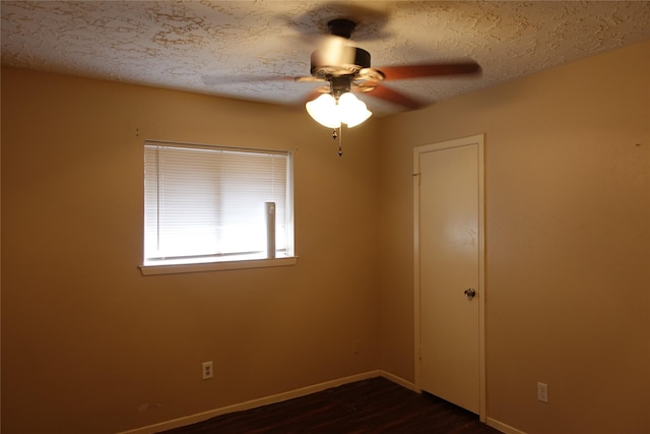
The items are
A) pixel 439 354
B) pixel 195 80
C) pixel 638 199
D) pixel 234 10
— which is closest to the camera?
pixel 234 10

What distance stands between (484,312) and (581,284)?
27.8 inches

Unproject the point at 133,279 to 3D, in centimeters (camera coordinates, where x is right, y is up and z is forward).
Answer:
(-132, -43, 285)

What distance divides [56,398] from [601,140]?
366cm

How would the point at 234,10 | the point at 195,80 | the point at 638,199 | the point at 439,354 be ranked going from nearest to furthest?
the point at 234,10 → the point at 638,199 → the point at 195,80 → the point at 439,354

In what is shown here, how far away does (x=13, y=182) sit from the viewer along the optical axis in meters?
2.51

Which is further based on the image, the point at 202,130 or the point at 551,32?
the point at 202,130

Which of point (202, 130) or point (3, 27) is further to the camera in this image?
point (202, 130)

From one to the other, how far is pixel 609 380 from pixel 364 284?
2.00m

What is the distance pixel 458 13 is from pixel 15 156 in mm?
2625

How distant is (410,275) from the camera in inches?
142

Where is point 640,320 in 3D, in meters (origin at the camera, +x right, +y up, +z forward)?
(1.70, -0.56, 2.23)

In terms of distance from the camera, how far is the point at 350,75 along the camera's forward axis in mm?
1902

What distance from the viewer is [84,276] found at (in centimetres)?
270

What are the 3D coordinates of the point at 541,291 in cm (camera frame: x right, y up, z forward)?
(140, -48, 267)

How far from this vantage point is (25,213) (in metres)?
2.54

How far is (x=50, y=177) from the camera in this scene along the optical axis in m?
2.60

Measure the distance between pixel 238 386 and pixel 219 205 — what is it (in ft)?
4.65

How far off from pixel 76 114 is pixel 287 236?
1.76 m

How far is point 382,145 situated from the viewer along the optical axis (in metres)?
3.92

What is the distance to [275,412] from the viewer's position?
320cm

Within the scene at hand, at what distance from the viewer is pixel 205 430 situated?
2908 mm
